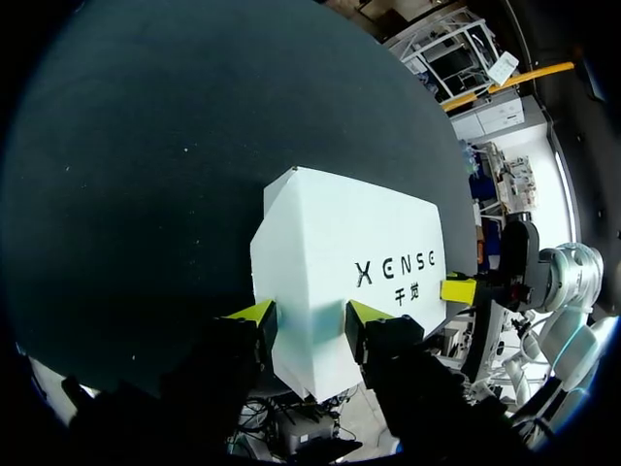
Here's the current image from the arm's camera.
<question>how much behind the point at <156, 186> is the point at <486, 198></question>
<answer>approximately 116.8 inches</answer>
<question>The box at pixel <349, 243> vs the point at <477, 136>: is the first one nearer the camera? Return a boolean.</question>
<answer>true</answer>
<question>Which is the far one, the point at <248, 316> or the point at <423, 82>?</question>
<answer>the point at <423, 82></answer>
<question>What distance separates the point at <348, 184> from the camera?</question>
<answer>approximately 4.7 inches</answer>
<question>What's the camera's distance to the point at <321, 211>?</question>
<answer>approximately 4.1 inches</answer>
